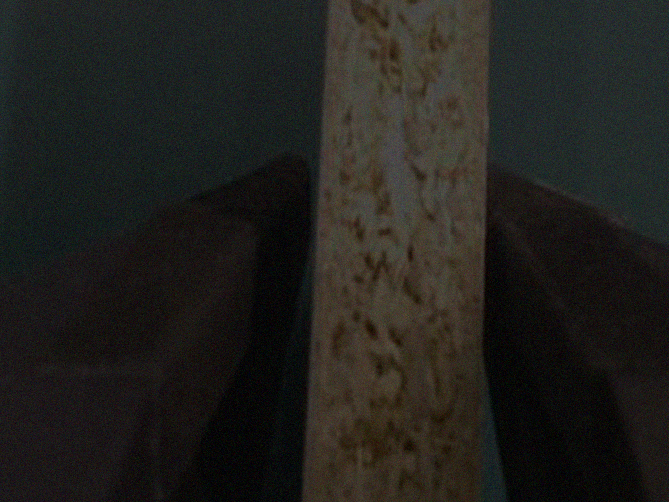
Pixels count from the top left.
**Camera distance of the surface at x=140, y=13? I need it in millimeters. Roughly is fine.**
182 millimetres

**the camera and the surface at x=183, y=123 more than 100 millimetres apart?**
yes

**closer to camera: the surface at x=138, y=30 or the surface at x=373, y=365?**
the surface at x=373, y=365

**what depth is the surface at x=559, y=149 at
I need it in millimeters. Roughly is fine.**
181 millimetres

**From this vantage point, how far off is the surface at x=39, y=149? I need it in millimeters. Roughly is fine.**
180 millimetres

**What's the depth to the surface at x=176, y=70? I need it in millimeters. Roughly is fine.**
181 millimetres

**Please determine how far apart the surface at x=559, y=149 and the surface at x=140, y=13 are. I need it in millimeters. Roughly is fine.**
60 millimetres

